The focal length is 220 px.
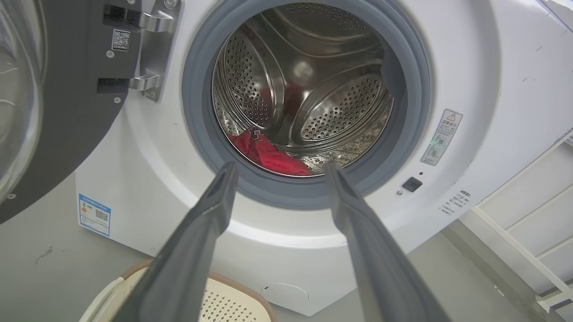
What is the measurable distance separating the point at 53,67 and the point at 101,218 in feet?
1.23

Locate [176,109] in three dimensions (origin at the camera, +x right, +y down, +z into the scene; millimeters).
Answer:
(-161, -67, 325)

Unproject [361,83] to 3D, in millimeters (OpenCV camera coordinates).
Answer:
(232, -216, 663)

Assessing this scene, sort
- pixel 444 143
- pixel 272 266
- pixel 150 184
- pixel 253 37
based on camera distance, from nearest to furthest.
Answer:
pixel 444 143 → pixel 150 184 → pixel 272 266 → pixel 253 37

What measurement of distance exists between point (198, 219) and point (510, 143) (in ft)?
1.27

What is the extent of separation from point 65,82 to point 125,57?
0.199 feet

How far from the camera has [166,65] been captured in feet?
0.95

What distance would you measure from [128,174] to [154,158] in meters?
0.06

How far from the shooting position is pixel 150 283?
5.6 cm

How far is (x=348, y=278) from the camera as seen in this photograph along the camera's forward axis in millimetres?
458

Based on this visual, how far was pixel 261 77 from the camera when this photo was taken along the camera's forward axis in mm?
684

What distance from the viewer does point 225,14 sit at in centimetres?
25.6

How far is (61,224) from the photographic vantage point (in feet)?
1.56

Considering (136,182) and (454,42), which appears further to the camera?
(136,182)

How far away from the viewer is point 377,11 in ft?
0.78

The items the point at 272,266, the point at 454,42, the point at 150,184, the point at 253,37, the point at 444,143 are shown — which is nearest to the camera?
the point at 454,42

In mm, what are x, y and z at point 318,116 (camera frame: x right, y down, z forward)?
(112, -126, 735)

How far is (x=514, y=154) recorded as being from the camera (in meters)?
0.28

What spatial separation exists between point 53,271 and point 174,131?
402mm

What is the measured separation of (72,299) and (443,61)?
72.7 cm

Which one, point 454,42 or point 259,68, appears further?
point 259,68

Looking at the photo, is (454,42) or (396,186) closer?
(454,42)

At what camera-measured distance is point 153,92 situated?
12.23 inches
